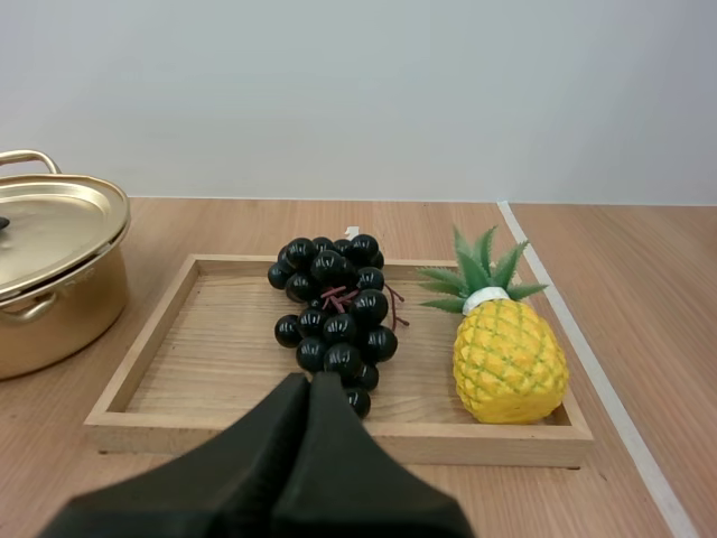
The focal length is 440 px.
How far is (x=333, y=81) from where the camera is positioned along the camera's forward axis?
411mm

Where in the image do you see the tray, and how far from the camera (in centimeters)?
(420, 444), 22.2 centimeters

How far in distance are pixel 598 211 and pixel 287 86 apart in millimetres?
353

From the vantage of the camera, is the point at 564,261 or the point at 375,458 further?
the point at 564,261

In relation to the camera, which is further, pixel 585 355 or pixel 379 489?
pixel 585 355

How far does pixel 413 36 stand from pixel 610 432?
0.348 metres

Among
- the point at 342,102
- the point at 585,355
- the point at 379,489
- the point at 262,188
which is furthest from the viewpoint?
the point at 262,188

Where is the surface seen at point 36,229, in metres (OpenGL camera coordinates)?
(-0.211, 0.029, -0.279)

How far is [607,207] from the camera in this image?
47.7 centimetres

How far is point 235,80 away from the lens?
16.22 inches

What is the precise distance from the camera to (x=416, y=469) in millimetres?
228

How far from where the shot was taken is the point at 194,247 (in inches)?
15.89

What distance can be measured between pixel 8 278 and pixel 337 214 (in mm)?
285

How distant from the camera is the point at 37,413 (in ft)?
0.834

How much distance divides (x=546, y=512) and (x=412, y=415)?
80mm

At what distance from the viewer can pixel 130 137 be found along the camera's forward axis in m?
0.447

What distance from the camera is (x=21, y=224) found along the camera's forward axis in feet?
0.919

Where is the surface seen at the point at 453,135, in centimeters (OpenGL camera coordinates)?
(9.3, 14.1, -44.0)
